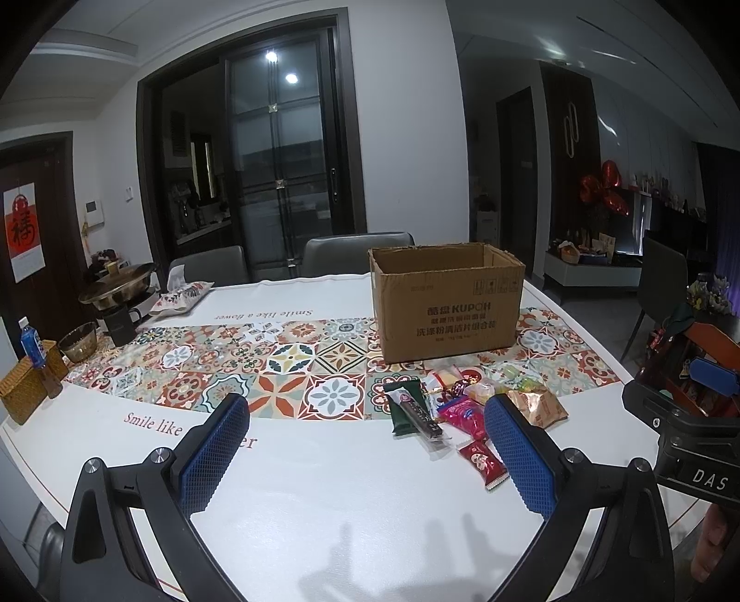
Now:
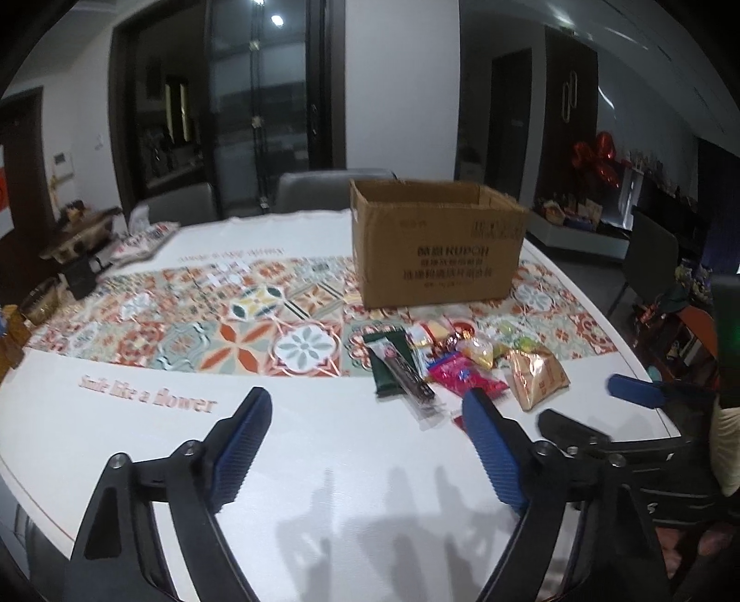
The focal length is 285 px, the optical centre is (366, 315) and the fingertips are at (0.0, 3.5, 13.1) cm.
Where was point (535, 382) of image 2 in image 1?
[532, 416]
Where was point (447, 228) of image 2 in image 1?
[452, 289]
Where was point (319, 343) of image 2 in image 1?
[346, 393]
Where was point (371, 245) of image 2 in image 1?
[387, 309]
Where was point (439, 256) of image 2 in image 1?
[447, 314]
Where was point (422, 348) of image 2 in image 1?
[434, 394]
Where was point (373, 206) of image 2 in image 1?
[387, 275]
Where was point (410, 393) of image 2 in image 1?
[422, 431]
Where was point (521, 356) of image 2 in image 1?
[519, 395]
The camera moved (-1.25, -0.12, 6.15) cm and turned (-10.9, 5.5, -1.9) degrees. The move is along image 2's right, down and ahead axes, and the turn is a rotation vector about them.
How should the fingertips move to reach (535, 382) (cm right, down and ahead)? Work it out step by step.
Match in image 1: (532, 416)
Lens distortion: too large to triangulate
Estimated depth ≈ 25.4 cm
Right of the camera ≈ 17.6 cm
Down from the camera ≈ 7.0 cm
Offset = (right, down, depth) - fingertips = (17.6, 7.0, 25.4) - (0.0, 3.5, 13.1) = (17.6, 3.5, 12.3) cm
Between the fingers? no
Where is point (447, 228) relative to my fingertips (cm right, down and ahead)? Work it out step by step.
Match in image 1: (452, 289)
Lens distortion: too large to triangulate
Estimated depth ≈ 32.4 cm
Right of the camera ≈ 9.8 cm
Down from the camera ≈ -10.5 cm
Offset = (right, down, depth) - fingertips = (9.8, -10.5, 32.4) - (0.0, 3.5, 13.1) = (9.8, -14.0, 19.3) cm
Between the fingers? no
